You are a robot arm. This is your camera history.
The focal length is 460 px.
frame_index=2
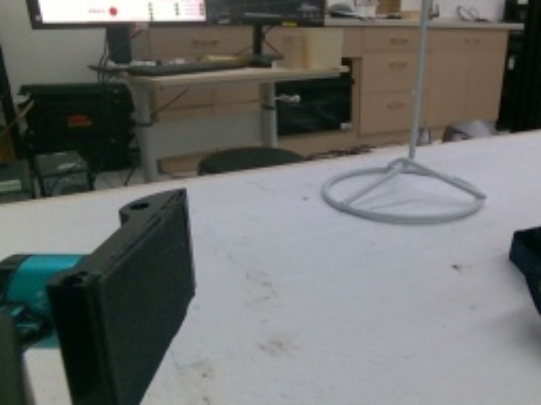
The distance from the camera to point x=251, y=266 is 11.3 inches.
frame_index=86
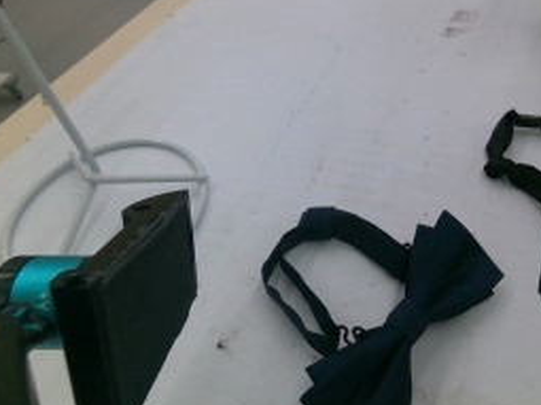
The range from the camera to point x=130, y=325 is 3.0 inches.
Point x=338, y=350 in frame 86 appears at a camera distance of 8.3 inches.
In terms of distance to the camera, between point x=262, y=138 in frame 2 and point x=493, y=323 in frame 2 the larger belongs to point x=262, y=138 in frame 2.
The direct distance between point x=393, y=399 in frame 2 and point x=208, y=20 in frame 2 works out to 72.9 inches.
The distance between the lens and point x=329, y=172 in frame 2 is 18.1 inches.
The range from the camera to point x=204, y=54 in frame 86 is 17.4 inches.
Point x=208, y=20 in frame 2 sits 71.9 inches from the camera.
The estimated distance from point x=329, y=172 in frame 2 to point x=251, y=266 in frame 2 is 7.9 inches.
